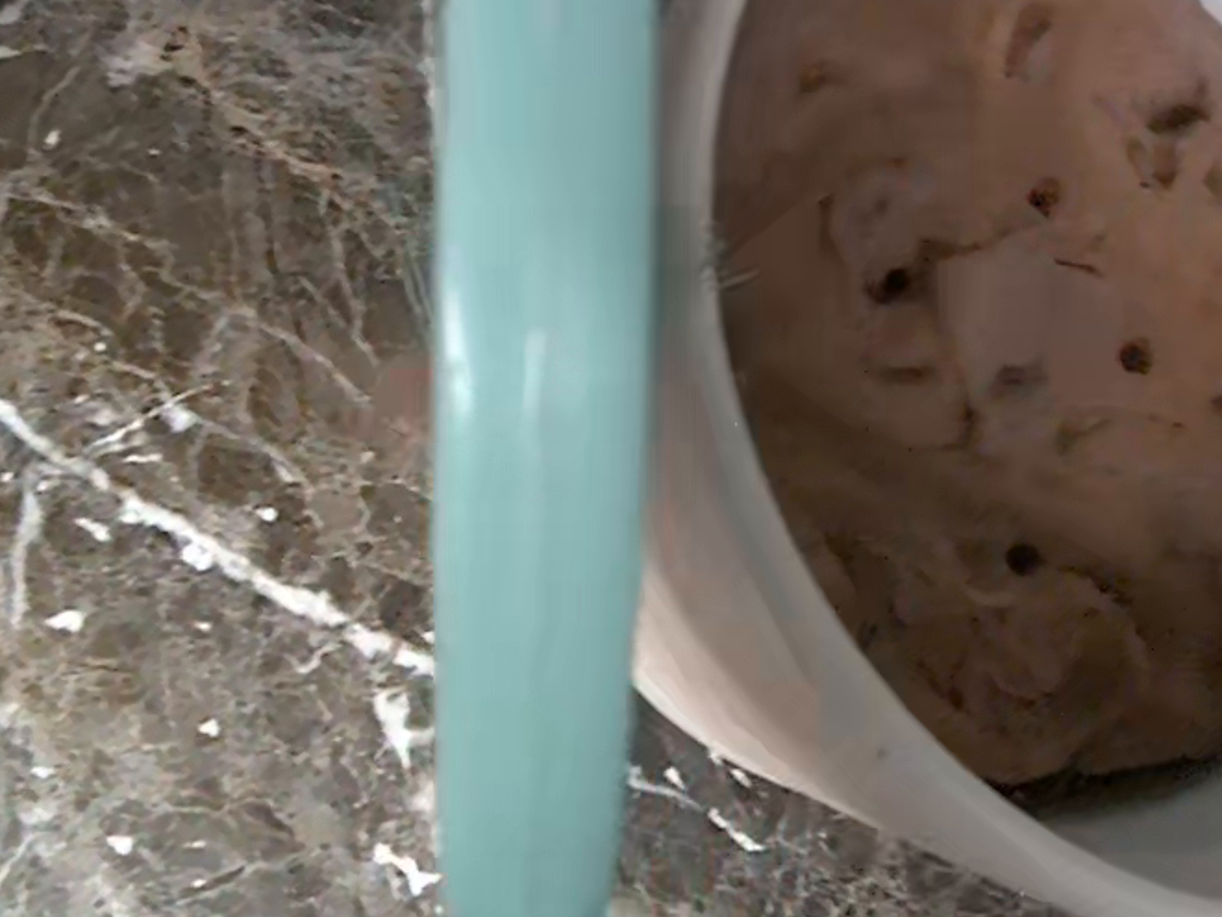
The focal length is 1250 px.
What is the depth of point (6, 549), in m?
0.325
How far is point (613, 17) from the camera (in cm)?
6.4
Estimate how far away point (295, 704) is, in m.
0.331
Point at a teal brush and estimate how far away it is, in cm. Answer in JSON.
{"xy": [565, 351], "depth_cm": 6.4}
